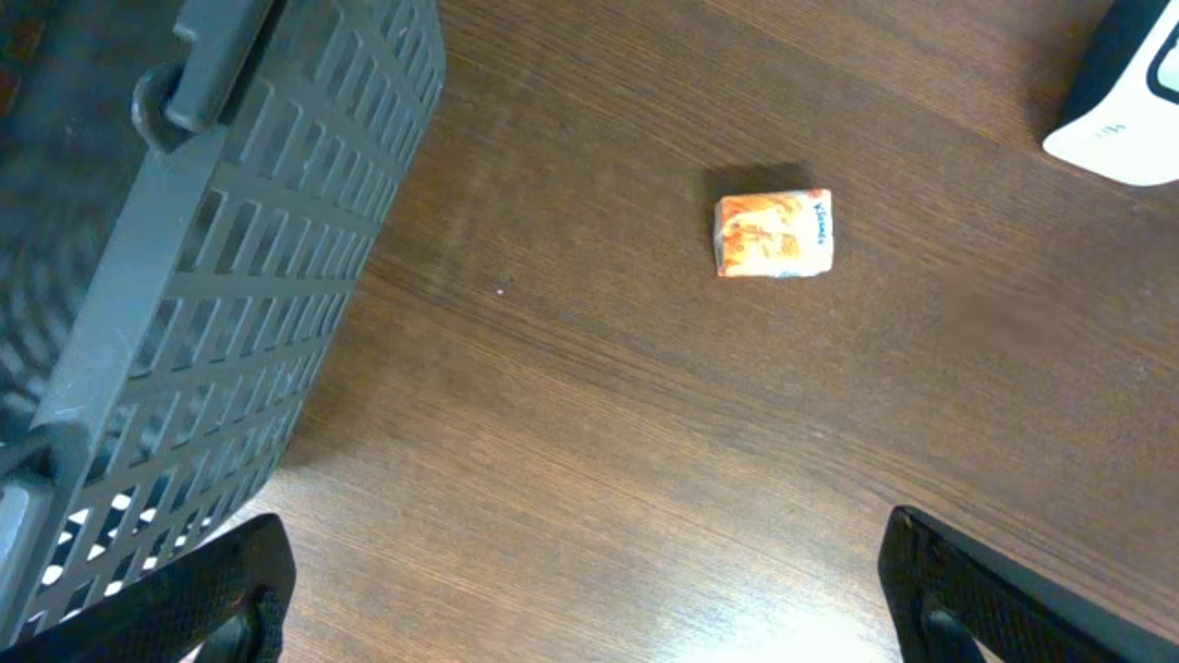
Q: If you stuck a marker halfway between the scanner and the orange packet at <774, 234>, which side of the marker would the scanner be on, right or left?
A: right
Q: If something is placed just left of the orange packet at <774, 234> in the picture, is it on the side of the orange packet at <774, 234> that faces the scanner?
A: no
